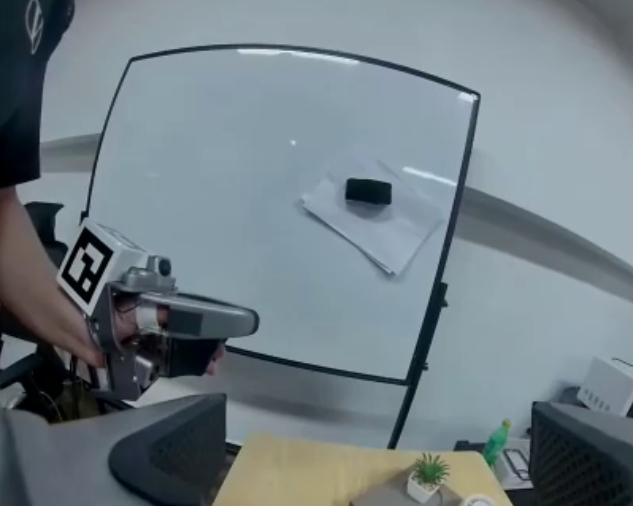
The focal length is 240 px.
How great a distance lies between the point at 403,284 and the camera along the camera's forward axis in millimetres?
600

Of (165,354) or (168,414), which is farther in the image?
(165,354)

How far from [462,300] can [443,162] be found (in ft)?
1.986

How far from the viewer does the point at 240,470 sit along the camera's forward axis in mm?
383

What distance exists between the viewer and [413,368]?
602 mm

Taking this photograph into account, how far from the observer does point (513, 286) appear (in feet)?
2.735

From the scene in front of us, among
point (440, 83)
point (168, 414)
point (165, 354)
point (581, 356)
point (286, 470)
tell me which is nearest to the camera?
point (168, 414)

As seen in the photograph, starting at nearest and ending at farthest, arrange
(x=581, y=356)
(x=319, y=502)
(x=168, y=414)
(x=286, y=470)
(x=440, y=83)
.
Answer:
(x=168, y=414) < (x=319, y=502) < (x=286, y=470) < (x=440, y=83) < (x=581, y=356)

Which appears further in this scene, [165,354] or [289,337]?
[289,337]

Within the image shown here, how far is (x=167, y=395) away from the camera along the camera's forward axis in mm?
1142

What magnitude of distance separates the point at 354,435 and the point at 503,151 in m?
1.423

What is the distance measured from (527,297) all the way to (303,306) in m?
1.019

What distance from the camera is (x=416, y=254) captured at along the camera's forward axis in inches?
23.23

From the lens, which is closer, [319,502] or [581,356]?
[319,502]

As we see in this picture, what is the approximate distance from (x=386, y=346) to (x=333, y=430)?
0.726 m

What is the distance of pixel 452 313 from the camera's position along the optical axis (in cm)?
87.8

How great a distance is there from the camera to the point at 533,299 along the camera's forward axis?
2.679ft

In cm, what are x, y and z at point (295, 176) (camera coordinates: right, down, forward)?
(-5.6, -19.6, 63.0)

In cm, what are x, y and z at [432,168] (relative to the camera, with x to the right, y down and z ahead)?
(29.4, -23.3, 57.9)

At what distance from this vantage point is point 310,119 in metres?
0.621

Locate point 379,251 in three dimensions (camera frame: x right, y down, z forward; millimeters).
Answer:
(160, -7, 597)

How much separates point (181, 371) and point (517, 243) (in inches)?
47.28

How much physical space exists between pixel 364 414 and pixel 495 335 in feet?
2.447
